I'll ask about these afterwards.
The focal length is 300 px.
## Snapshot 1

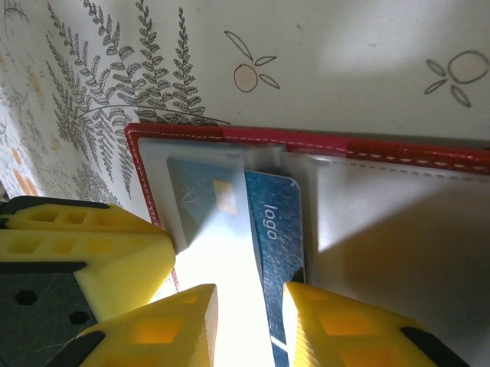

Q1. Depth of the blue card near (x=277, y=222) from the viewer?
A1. 8.8 cm

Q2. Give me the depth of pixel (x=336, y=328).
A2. 6.9 cm

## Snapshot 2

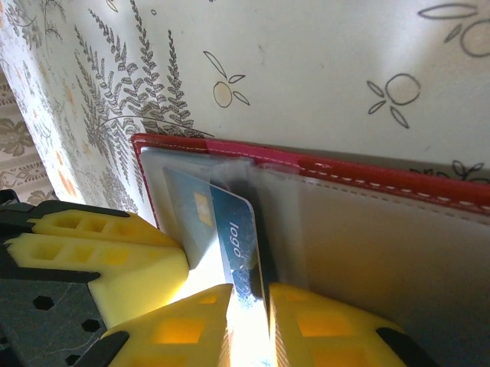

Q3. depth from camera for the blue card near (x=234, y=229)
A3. 9.2 cm

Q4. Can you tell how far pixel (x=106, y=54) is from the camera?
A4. 14.2 cm

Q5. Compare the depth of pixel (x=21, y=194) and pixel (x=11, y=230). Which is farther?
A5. Pixel (x=21, y=194)

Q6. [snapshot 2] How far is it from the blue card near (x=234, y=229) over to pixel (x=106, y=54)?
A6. 11.1 cm

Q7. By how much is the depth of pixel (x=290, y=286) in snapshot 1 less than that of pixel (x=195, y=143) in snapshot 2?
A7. 2.1 cm

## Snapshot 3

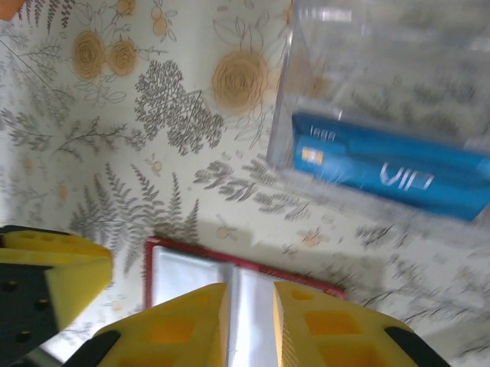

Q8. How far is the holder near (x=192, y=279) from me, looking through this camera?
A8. 21.7 cm

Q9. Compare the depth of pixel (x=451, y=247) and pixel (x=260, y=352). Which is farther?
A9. Pixel (x=260, y=352)

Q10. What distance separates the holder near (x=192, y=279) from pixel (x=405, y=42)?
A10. 19.8 cm

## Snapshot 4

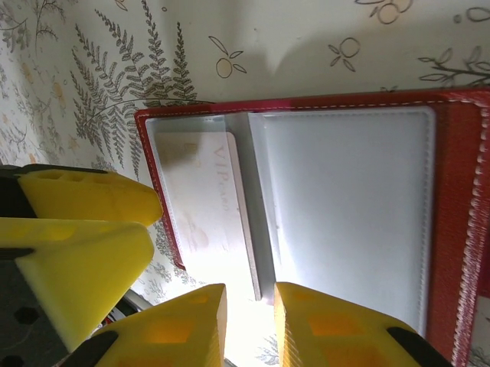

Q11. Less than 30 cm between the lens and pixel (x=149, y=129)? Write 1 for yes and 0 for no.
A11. 1

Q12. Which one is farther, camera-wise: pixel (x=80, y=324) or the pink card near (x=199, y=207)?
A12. The pink card near (x=199, y=207)

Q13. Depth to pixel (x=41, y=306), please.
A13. 8.5 cm

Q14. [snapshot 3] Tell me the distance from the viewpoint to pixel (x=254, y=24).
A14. 18.5 cm

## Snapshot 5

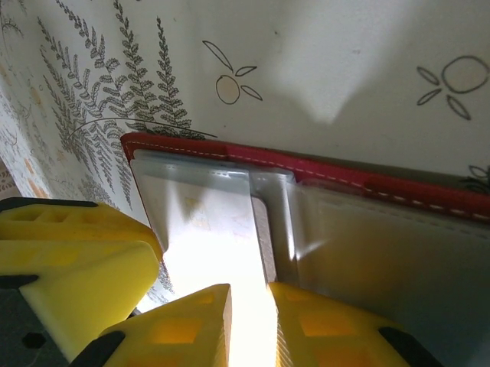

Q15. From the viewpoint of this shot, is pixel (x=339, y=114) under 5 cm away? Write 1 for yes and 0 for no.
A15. 0

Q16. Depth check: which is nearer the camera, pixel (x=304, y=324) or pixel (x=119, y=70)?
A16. Pixel (x=304, y=324)

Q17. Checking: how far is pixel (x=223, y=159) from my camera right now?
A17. 8.9 cm

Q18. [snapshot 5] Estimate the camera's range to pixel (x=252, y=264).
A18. 9.4 cm

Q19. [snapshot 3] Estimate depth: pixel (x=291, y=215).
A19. 19.0 cm

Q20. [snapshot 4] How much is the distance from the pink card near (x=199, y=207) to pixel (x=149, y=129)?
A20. 5.0 cm

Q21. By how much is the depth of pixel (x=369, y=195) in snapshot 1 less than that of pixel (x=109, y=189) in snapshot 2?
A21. 16.1 cm

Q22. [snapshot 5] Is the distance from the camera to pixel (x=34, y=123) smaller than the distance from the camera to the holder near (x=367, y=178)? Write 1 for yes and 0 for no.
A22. 0

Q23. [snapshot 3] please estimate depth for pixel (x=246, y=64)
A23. 19.1 cm

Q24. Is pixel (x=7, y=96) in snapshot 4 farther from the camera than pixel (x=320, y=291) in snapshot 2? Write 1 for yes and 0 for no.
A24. 1

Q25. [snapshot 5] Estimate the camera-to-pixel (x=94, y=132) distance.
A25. 15.5 cm

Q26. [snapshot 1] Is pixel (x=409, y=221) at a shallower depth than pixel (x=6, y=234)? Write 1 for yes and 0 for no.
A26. 1

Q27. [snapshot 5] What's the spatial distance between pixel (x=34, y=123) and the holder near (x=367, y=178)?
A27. 25.7 cm

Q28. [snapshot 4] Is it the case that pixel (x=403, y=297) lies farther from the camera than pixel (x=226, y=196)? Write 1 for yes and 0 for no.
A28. 0

